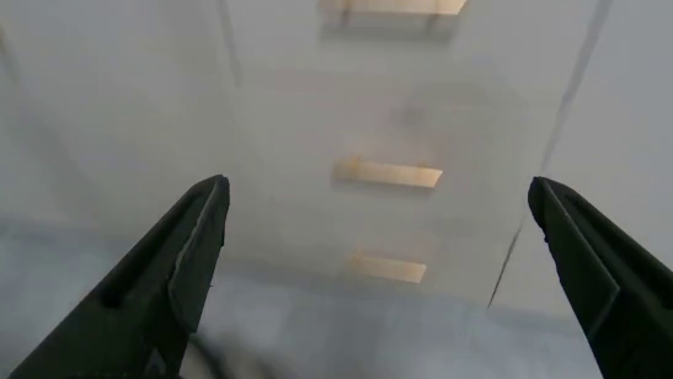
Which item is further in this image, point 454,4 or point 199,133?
point 199,133

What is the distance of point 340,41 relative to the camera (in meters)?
0.447

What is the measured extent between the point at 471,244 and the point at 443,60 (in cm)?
30.5

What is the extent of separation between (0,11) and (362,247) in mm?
618

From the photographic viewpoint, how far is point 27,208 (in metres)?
0.959

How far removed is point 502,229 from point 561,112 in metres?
0.204

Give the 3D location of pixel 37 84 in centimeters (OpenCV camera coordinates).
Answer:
(-46.5, -16.4, 64.2)

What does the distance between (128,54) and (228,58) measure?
150 millimetres

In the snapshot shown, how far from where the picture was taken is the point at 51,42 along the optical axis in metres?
0.571

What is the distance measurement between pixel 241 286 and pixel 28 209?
0.538 m

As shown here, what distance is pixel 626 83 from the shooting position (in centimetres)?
39.3

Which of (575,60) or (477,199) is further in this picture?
(477,199)

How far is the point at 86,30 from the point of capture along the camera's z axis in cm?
53.7

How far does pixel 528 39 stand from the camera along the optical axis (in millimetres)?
392

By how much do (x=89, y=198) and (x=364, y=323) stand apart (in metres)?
0.628

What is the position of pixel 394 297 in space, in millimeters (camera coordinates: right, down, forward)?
(126, 232, 853)

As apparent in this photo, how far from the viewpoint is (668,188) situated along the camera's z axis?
46.0 centimetres

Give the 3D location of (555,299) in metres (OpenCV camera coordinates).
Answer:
(0.374, 0.188, 0.660)

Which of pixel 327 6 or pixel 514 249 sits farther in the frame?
pixel 514 249

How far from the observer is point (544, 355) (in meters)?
0.745

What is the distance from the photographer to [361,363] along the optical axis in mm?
775
